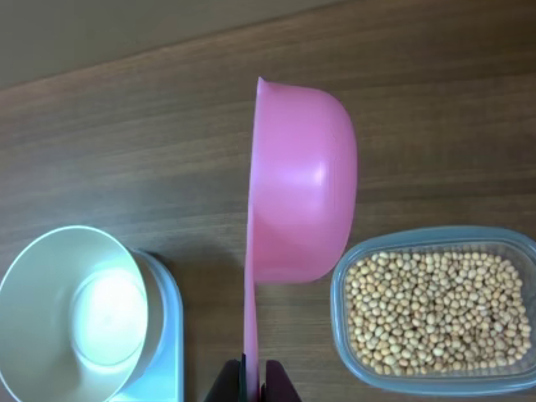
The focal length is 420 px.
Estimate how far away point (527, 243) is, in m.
0.295
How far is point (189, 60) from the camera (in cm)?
51.4
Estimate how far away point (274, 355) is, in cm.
40.6
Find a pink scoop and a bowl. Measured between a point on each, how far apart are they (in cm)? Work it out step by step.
Pink scoop: pixel (282, 170), depth ~ 9.7 cm
Bowl: pixel (495, 241), depth ~ 30.8 cm
Difference across the image ~ 17.5 cm
Depth difference = 30.8 - 9.7 = 21.1 cm
Straight-line distance = sqrt(difference across the image**2 + depth difference**2) = sqrt(17.5**2 + 21.1**2) = 27.4 cm
